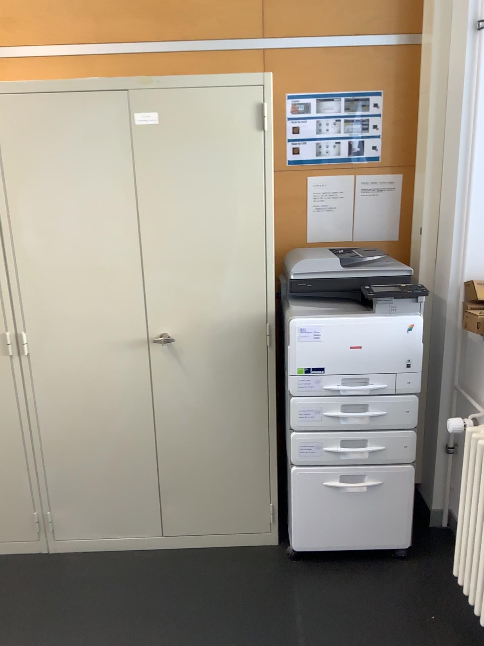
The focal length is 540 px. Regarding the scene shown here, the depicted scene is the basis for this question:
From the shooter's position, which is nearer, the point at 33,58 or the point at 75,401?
the point at 75,401

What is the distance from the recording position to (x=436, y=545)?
2.32 m

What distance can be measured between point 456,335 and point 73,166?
162 centimetres

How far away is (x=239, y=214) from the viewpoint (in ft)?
6.48

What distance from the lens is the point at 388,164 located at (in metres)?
2.42

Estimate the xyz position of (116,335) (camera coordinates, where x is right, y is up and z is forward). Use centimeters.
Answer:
(-49, -8, 209)

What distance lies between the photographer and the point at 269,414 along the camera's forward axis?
8.03 ft

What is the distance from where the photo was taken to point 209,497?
227 cm

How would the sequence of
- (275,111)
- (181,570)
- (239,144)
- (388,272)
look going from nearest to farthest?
1. (239,144)
2. (388,272)
3. (181,570)
4. (275,111)

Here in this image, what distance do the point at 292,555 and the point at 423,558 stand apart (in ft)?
1.80

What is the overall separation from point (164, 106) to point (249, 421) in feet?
4.06

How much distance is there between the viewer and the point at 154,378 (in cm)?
212

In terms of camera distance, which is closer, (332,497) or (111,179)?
(111,179)

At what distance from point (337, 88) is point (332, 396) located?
1331 millimetres

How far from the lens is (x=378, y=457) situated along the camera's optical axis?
2.10m

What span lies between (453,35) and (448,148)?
15.6 inches

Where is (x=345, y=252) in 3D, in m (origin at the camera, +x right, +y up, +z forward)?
(0.44, 0.27, 2.26)

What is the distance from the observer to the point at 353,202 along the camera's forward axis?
246 cm

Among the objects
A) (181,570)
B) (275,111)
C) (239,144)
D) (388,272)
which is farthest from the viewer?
(275,111)

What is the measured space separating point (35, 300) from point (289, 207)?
1.18 metres

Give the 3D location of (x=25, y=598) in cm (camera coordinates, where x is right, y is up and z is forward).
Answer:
(-83, -109, 207)

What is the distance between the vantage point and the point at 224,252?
6.59 ft
